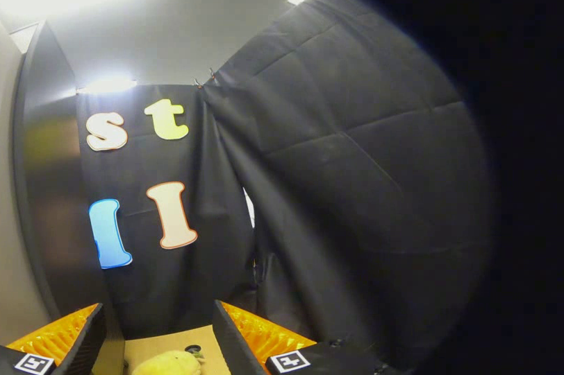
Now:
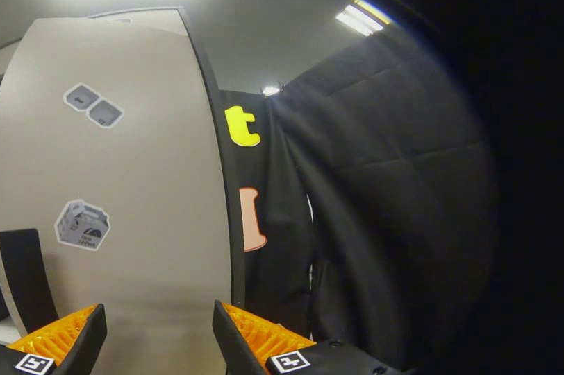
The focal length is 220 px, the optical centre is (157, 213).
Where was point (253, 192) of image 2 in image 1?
[178, 186]
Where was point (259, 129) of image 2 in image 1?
[188, 120]
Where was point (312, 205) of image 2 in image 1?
[247, 194]
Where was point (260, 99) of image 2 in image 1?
[194, 89]
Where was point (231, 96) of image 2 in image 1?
[160, 89]
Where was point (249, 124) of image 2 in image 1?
[176, 116]
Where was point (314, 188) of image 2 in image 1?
[246, 175]
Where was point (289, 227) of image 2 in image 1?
[223, 218]
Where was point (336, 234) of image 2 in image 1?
[274, 225]
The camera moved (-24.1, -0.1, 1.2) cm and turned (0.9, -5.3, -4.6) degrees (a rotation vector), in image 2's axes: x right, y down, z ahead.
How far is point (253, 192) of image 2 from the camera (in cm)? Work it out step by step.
Same point in image 1: (178, 186)
Lens distortion: too large to triangulate
Estimated depth: about 93.6 cm
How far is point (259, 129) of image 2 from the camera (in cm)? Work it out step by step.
Same point in image 1: (188, 120)
Lens distortion: too large to triangulate
Estimated depth: about 98.7 cm
